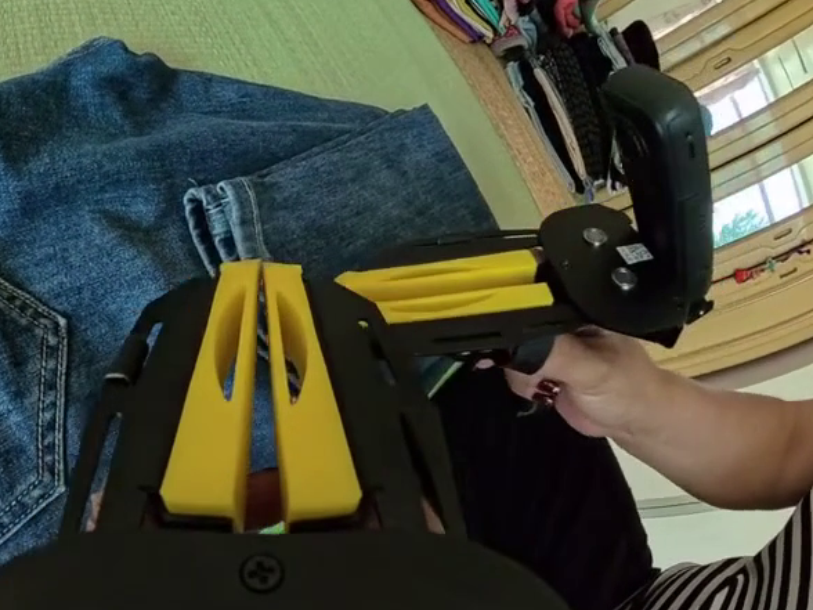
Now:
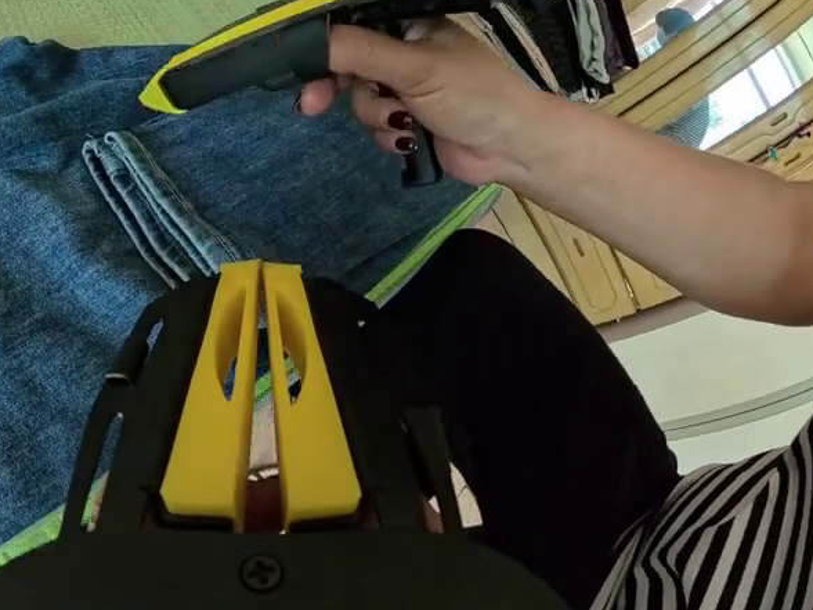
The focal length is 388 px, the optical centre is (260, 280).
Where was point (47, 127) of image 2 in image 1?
[151, 165]
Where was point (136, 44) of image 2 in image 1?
[236, 77]
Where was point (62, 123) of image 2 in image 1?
[168, 162]
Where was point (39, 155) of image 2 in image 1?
[135, 197]
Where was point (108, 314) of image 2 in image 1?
hidden
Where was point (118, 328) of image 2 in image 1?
hidden
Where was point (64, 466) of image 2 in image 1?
hidden
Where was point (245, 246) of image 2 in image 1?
hidden
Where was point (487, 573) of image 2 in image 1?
on the gripper
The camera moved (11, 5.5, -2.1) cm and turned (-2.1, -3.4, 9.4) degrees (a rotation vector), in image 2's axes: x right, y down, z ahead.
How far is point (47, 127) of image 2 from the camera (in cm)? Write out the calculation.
Match in image 1: (151, 165)
Lens distortion: too large to triangulate
Depth ≈ 30.0 cm
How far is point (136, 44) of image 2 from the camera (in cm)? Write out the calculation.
Match in image 1: (236, 77)
Lens distortion: too large to triangulate
Depth ≈ 41.9 cm
